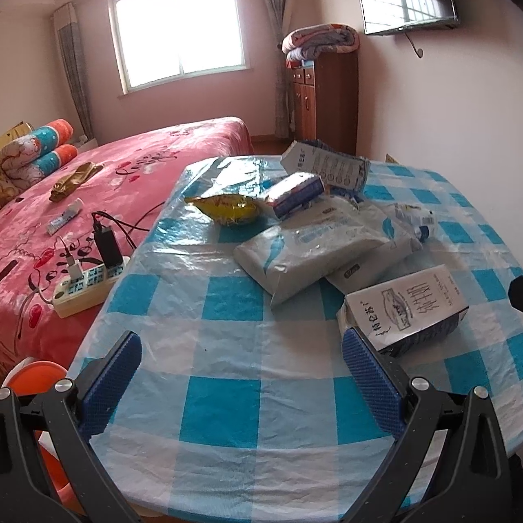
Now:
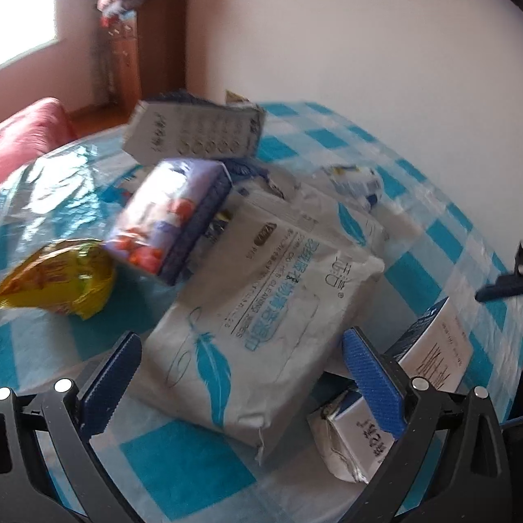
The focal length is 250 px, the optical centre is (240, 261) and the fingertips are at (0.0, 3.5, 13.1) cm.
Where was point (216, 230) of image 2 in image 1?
[308, 205]
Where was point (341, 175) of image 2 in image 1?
[407, 210]
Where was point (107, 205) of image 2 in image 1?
[263, 192]
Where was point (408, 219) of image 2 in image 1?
[458, 257]
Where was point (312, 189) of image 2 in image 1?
[376, 208]
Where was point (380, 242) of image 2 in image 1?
[405, 242]
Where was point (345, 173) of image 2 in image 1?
[411, 210]
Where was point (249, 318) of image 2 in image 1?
[303, 234]
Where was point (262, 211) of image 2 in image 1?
[334, 203]
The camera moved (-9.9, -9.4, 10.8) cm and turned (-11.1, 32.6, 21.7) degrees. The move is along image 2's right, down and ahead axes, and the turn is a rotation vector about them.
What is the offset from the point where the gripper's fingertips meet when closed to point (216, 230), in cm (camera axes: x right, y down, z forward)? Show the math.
Match in image 1: (308, 205)
Lens distortion: small
Corrected for the turn = (308, 205) rotated by (11.1, -32.6, -21.7) degrees = (125, 153)
Disparity in x = 125 − 216 = -91 px
Pixels from centre = 125 − 240 = -115 px
Depth = (focal length × move right − pixels from centre × move ahead) ÷ disparity = (250 × (-9.9) − (-115) × 10.8) ÷ (-91) = (-2475 − (-1242)) ÷ (-91) = -1233 ÷ (-91) = 13.5 cm
Right of the camera = (x − centre x) × depth ÷ focal length = (216 − 240) × 13.5 ÷ 250 = -1.3 cm
Down from the camera = (y − centre y) × depth ÷ focal length = (230 − 261) × 13.5 ÷ 250 = -1.7 cm
From the fingertips = (right, down, depth) − fingertips = (-1.3, -1.7, 13.5) − (0.0, 3.5, 13.1) = (-1.3, -5.2, 0.4) cm
Would the fingertips close on that exact spot? no
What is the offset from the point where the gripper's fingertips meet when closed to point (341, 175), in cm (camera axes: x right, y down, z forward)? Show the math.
Match in image 1: (407, 210)
Lens distortion: too large to triangulate
Depth by eye ≈ 21.5 cm
Right of the camera ≈ 9.7 cm
Down from the camera ≈ -8.3 cm
From the fingertips = (right, down, depth) − fingertips = (9.7, -8.3, 21.5) − (0.0, 3.5, 13.1) = (9.7, -11.8, 8.4) cm
Would the fingertips close on that exact spot? no
